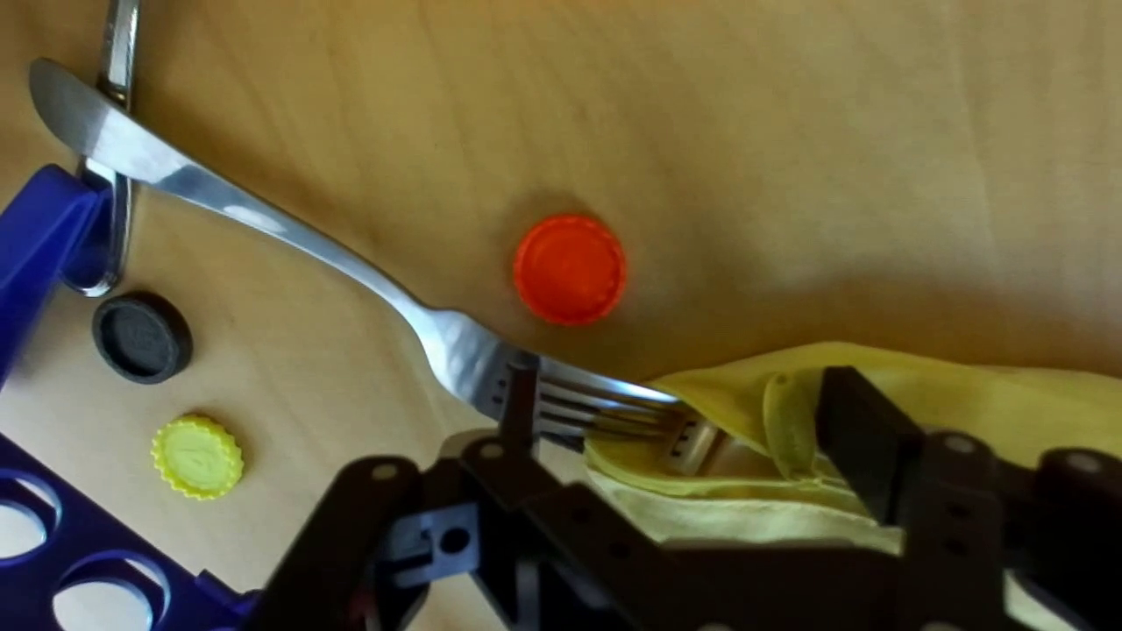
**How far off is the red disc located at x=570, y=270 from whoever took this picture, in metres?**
0.180m

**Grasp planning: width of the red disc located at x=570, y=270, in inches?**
1.3in

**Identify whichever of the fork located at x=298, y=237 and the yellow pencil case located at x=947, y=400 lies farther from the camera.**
The fork

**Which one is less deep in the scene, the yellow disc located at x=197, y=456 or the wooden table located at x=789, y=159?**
The wooden table

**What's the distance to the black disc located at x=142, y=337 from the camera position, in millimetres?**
215mm

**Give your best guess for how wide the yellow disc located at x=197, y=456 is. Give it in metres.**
0.033m

